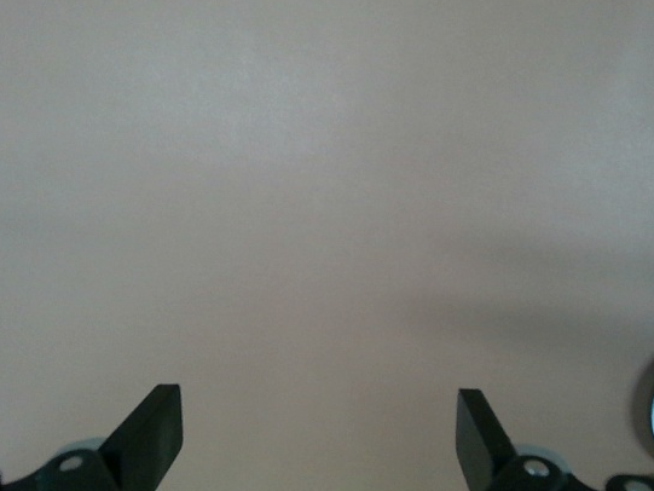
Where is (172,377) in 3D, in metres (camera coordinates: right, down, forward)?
(-0.217, 0.186, 0.672)

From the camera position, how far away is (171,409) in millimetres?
148

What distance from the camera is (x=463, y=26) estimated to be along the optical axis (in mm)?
552

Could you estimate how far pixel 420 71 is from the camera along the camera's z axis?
22.32 inches

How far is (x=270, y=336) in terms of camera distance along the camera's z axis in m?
0.645

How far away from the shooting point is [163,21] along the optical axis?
23.35 inches

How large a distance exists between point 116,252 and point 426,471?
0.523 m

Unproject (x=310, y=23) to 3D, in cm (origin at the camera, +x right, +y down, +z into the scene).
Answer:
(-2.1, -27.5, 57.3)

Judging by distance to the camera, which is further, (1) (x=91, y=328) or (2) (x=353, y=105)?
(1) (x=91, y=328)

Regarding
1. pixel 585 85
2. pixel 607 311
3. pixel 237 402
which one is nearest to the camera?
pixel 585 85

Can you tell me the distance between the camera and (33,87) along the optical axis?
2.056 feet

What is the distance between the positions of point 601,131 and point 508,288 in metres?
0.225

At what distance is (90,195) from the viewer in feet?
2.107

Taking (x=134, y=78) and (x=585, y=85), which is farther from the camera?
(x=134, y=78)

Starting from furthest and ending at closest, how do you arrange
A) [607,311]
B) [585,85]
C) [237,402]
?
[237,402] → [607,311] → [585,85]

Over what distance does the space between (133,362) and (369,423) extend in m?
0.342

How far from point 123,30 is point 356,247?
407mm

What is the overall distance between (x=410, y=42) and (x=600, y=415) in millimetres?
546

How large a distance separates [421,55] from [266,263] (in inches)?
12.97

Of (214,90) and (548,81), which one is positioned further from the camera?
(214,90)

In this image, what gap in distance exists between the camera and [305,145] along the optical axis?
0.598 meters

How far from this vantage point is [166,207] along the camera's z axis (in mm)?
633

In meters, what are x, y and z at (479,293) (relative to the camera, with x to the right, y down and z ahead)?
(0.199, 0.062, 0.603)
